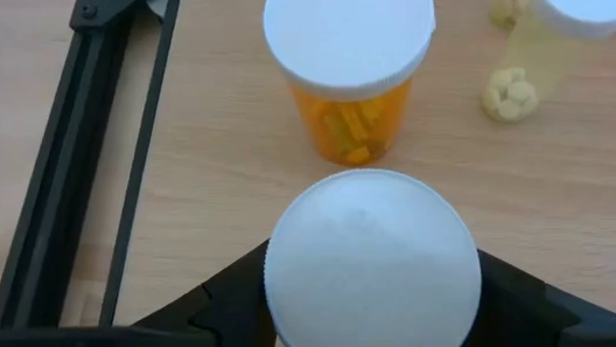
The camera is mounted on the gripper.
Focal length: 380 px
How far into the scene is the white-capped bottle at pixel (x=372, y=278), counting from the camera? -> 7 centimetres
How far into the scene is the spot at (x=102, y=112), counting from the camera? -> 22 centimetres
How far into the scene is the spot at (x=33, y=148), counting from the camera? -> 23 centimetres
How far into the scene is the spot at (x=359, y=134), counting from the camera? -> 12 centimetres
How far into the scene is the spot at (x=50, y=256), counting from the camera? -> 19 centimetres
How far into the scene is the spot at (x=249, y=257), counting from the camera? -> 9 centimetres
